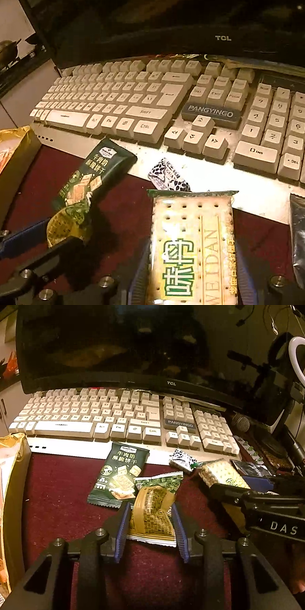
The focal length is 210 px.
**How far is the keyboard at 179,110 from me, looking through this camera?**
21.8cm

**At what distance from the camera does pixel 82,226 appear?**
13.9cm

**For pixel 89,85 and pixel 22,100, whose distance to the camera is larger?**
Pixel 22,100

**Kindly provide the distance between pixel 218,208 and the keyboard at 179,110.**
13.0cm

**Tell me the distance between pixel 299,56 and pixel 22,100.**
113.3cm

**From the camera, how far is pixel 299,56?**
17.5cm

